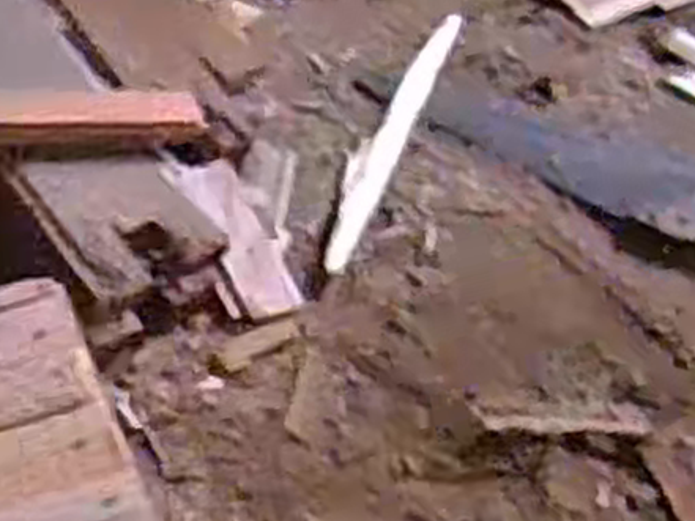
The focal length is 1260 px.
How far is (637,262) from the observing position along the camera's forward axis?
4.095 feet

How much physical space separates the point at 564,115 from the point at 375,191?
0.254 meters

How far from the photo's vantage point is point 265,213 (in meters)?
1.214

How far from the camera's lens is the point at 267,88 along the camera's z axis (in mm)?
1362

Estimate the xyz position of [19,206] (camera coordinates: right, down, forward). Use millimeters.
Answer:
(-273, -45, 1040)

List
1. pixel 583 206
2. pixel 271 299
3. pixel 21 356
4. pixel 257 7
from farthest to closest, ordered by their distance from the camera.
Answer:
1. pixel 257 7
2. pixel 583 206
3. pixel 271 299
4. pixel 21 356

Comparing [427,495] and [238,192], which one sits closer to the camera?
[427,495]

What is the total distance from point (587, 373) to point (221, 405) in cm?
32.1

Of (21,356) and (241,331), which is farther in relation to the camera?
(241,331)

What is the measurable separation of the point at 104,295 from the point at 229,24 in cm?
48.7

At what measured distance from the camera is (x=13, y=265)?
105.6 centimetres

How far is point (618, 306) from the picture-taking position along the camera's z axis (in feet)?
3.969

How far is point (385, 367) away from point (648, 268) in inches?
11.37

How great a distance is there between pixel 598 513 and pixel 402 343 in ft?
0.753

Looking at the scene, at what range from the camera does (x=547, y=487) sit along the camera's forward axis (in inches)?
42.22

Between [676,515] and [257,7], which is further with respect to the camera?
[257,7]

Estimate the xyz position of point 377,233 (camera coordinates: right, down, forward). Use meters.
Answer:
(0.029, -0.026, 1.234)

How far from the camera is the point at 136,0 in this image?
1415 millimetres

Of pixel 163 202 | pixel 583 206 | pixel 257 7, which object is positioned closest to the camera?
pixel 163 202

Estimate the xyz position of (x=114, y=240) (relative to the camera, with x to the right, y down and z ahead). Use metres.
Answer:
(-0.193, -0.017, 1.038)

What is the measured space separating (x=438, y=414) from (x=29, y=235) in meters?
0.386

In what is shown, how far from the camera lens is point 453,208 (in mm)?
1269

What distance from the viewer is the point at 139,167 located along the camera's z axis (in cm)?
104.8
